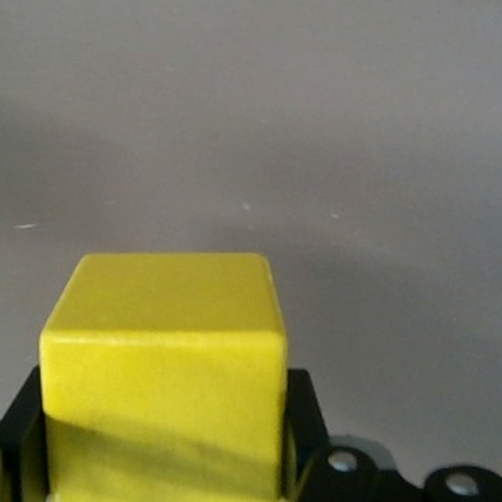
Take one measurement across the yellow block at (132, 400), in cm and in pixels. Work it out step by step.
Real span ≈ 4.9 cm
Endpoints: (44, 400), (283, 400)
Span in the image = 283 − 44 = 239 px
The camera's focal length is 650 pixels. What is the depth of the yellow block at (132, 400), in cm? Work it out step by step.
Distance = focal length × real span ÷ span in the image = 650 × 4.9 ÷ 239 = 13.3 cm
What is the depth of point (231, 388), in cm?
13.1
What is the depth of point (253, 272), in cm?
16.4
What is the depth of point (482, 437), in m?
0.323
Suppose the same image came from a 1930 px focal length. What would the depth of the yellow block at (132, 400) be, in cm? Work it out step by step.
Distance = focal length × real span ÷ span in the image = 1930 × 4.9 ÷ 239 = 39.6 cm
